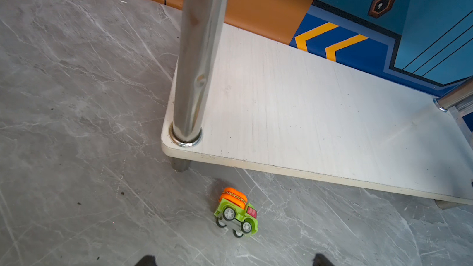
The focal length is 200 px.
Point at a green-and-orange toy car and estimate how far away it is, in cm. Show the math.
Position in the image: (234, 211)
Edge pixels: (218, 202), (257, 226)
Size in pixels = sqrt((257 - 218)^2 + (226 - 202)^2) = 46 px
Physical size: about 4.7 cm
Depth = focal length * physical size / size in pixels = 200 * 4.7 / 46 = 20.4 cm
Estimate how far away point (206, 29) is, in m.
0.096
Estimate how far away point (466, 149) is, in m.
0.335
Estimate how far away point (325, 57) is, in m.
0.487
